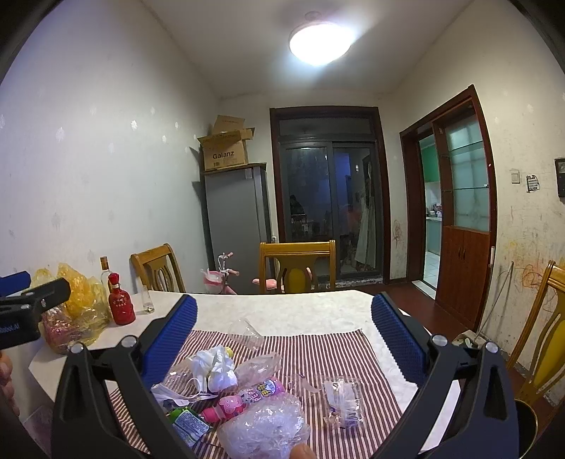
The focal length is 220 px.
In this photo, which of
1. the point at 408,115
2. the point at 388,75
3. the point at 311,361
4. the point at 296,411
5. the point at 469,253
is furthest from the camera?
the point at 408,115

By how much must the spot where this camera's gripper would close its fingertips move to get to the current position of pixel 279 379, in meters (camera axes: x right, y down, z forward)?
(-0.015, 0.293, 0.278)

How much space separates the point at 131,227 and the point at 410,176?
10.318 feet

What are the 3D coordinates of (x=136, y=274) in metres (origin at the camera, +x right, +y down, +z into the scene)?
(-0.892, 0.251, 1.053)

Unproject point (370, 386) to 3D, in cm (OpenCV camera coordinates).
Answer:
(18.0, 32.6, 34.7)

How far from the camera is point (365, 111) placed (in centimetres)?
249.8

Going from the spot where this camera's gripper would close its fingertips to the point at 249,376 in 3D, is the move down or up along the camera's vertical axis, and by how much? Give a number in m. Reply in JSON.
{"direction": "down", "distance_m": 0.239}

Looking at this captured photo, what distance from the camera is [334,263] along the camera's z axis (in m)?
1.065

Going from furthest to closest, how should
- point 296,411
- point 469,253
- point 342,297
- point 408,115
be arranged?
1. point 408,115
2. point 469,253
3. point 342,297
4. point 296,411

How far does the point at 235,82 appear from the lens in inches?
85.40

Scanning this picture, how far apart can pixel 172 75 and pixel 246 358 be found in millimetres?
2058

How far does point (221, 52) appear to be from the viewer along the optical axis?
1506mm

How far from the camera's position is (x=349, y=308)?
74.3 centimetres

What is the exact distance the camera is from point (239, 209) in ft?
6.674

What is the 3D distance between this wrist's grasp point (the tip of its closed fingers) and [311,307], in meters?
0.704

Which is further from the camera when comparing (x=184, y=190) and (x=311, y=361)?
(x=184, y=190)

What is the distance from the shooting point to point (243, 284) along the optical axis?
6.771 ft

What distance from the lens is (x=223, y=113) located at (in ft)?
8.470

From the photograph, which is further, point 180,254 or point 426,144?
point 426,144

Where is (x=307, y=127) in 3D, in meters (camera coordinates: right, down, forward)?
(0.295, -1.446, 2.714)

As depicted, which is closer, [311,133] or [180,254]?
[180,254]

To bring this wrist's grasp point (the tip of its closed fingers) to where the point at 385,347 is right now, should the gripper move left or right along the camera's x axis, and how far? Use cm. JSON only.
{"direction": "right", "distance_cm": 26.5}

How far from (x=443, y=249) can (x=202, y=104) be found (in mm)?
3106

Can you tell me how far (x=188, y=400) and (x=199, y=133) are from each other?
2340 millimetres

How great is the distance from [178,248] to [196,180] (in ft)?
2.503

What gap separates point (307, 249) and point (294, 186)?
1.865m

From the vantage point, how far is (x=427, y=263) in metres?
2.715
